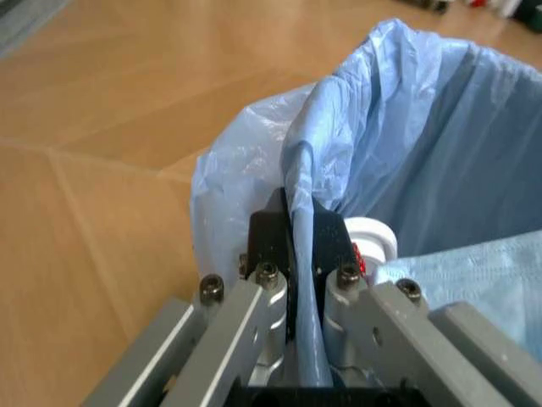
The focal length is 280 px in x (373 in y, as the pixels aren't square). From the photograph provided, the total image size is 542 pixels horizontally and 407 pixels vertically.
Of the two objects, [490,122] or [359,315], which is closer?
[359,315]

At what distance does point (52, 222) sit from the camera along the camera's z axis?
0.435 meters

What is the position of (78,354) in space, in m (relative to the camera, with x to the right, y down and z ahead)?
(-0.249, 0.146, 0.351)

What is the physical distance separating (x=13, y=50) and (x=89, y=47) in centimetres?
15.1

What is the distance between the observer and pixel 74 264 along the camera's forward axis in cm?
40.7

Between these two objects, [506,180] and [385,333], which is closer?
[385,333]

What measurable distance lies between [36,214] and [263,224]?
499mm

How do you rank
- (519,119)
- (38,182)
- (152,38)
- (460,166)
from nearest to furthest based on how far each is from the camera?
(519,119) → (460,166) → (38,182) → (152,38)

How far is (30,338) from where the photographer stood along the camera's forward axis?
350 mm

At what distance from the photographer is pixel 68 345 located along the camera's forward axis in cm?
35.4

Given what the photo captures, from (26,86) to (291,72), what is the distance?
2.102ft

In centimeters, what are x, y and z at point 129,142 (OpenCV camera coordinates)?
(-28.6, -9.3, 55.2)

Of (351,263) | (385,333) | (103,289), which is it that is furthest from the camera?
(103,289)

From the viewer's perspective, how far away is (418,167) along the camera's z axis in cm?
20.6

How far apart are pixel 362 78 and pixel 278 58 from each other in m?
0.737

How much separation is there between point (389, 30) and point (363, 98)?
0.036 meters

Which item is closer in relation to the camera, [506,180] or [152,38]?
[506,180]

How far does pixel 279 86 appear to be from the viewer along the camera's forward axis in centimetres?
75.7

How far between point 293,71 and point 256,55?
0.120m

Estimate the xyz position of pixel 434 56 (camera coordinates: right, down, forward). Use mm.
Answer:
(107, -72, 176)

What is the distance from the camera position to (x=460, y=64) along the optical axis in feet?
0.596

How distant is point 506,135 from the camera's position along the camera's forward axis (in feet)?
0.579

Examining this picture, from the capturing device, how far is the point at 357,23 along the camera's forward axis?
1115mm
